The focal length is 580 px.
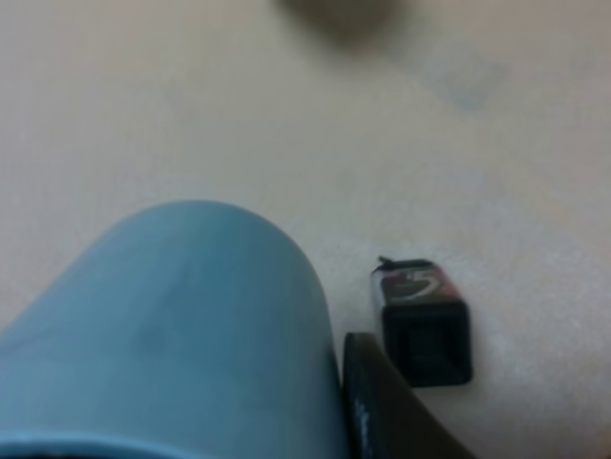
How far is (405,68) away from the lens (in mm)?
317

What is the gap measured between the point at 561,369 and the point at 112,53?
1.021 ft

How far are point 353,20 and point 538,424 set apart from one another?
255mm

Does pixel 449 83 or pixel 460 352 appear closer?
pixel 460 352

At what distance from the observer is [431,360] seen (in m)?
0.27

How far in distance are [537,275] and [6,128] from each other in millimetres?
312

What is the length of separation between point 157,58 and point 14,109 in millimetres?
86

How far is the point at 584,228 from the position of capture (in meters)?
0.33

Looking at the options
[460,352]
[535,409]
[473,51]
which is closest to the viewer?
[460,352]

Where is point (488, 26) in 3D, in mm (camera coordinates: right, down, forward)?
(96, -108, 311)

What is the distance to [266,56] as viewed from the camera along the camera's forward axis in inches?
12.56

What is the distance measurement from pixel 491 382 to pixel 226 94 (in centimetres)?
22.6

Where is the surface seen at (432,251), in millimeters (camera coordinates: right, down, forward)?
(72, 12, 332)

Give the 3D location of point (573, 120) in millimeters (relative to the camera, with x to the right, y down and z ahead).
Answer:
(143, -59, 317)

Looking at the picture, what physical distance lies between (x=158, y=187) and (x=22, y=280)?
10.0cm

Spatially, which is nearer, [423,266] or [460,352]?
[460,352]

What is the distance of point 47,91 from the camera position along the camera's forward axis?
328 millimetres

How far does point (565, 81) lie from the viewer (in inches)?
12.34

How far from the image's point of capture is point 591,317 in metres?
0.33

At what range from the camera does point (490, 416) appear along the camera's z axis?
0.35 m

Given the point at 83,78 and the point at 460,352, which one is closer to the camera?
the point at 460,352

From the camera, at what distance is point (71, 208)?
0.34 m

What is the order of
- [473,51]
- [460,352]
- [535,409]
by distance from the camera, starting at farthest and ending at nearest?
[535,409]
[473,51]
[460,352]
